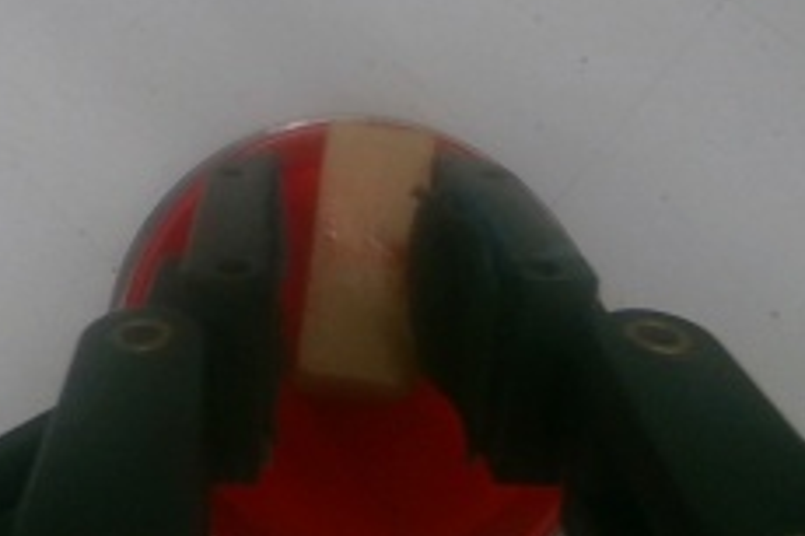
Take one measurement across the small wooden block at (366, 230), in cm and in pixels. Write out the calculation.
Physical span ~ 3.3 cm
Edge pixels: (354, 394), (375, 125)
Span in pixels = sqrt((375 - 354)**2 + (394 - 125)**2) = 270 px
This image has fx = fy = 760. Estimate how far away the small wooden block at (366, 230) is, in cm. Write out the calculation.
Depth = focal length * physical span / span in pixels = 760 * 3.3 / 270 = 9.3 cm
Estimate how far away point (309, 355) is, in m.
0.089
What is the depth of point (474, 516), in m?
0.110
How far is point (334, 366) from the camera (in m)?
0.089
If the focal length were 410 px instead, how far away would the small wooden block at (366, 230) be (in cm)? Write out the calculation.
Depth = focal length * physical span / span in pixels = 410 * 3.3 / 270 = 5.0 cm
